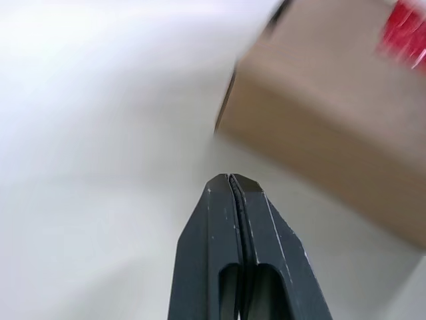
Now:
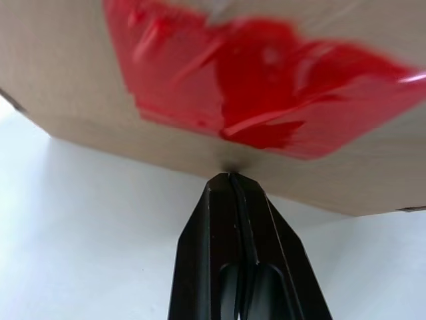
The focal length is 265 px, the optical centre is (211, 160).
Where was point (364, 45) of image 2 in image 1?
out of view
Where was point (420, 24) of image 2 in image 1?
out of view
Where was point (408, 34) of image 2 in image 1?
out of view
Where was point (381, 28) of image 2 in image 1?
out of view
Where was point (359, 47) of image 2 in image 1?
out of view
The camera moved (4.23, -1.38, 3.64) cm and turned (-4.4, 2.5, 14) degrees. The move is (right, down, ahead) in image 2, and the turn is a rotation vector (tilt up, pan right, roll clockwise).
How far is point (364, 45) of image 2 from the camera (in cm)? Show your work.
Match in image 1: out of view, so can't triangulate
Depth ≈ 5.0 cm
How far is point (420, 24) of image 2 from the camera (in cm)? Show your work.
Match in image 1: out of view, so can't triangulate
Depth ≈ 4.2 cm
